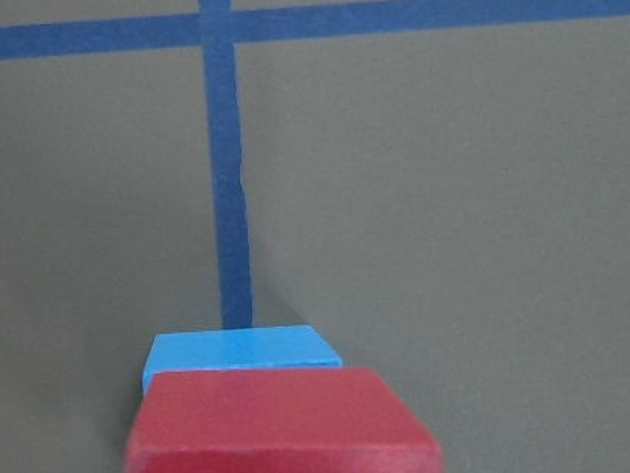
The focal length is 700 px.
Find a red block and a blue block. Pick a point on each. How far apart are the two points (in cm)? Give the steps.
Red block: at (259, 466), depth ≈ 10.9 cm
Blue block: at (253, 348), depth ≈ 19.3 cm
Difference across the image ≈ 0.3 cm
Depth difference = 19.3 - 10.9 = 8.4 cm
Straight-line distance = √(difference across the image² + depth difference²) = √(0.3² + 8.4²) = 8.4 cm
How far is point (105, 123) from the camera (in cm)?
21.5
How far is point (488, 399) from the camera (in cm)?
21.9
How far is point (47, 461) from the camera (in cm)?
21.5
